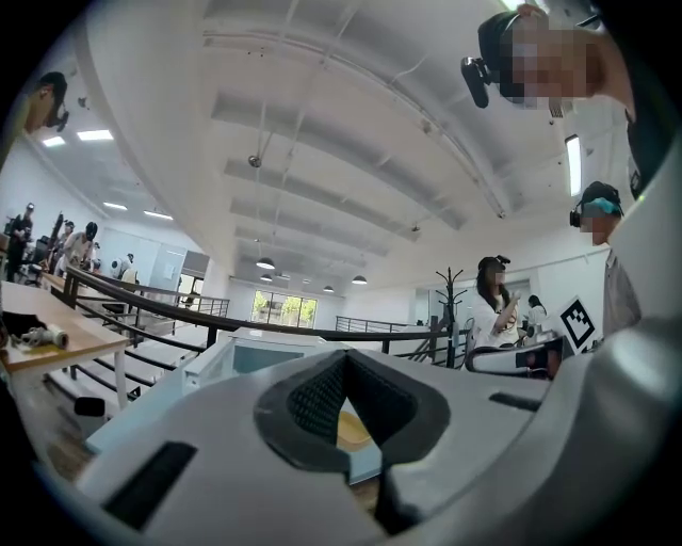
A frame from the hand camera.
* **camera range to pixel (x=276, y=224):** 4.16 metres
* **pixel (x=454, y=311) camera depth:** 1.54 metres
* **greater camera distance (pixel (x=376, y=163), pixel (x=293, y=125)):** Pixel (x=376, y=163)
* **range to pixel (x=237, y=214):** 3.80 metres
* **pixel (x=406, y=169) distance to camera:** 2.51 metres
